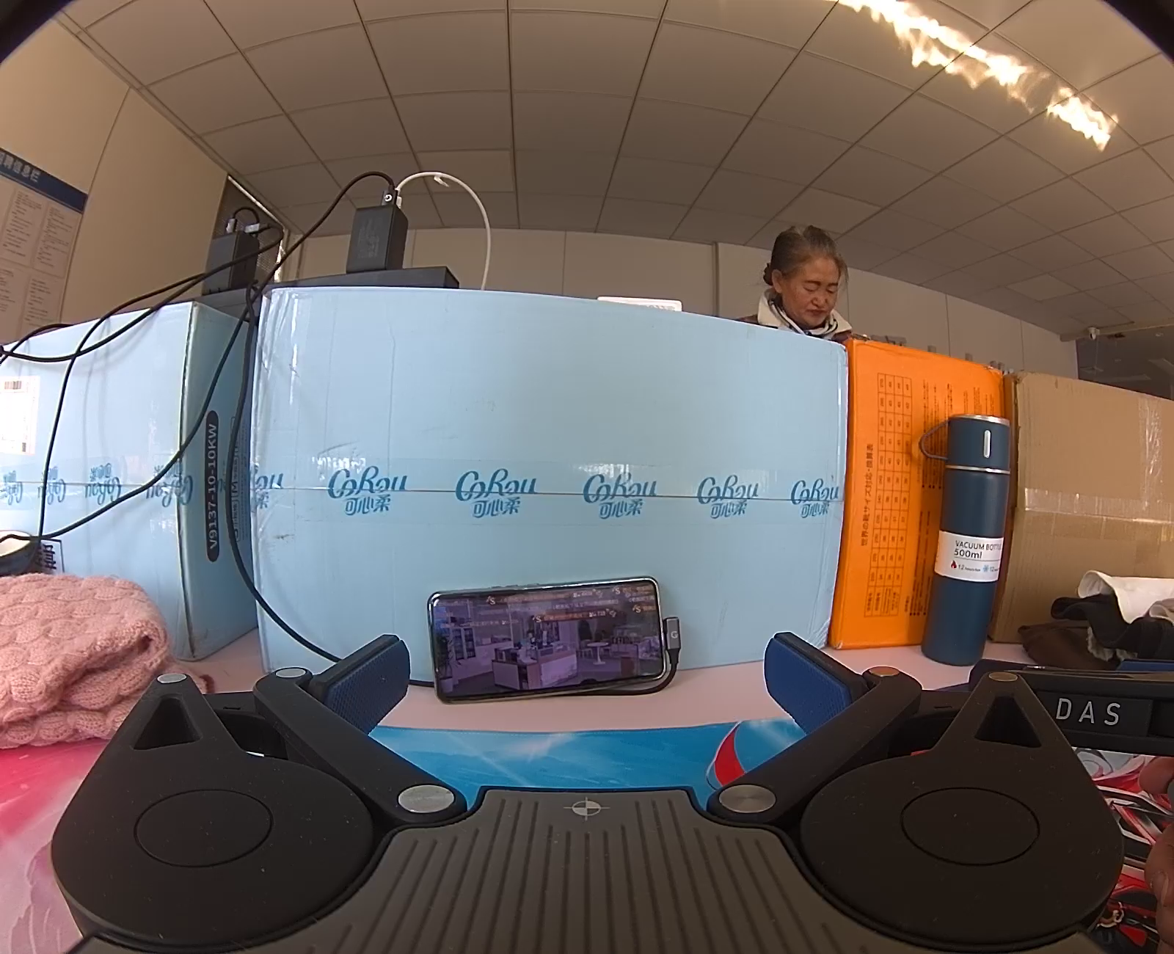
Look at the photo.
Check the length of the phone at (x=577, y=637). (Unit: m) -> About 0.160 meters, I think.
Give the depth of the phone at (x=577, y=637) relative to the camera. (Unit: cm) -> The depth is 36.8 centimeters.
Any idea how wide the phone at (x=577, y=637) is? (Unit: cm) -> The phone at (x=577, y=637): about 7.5 centimeters.
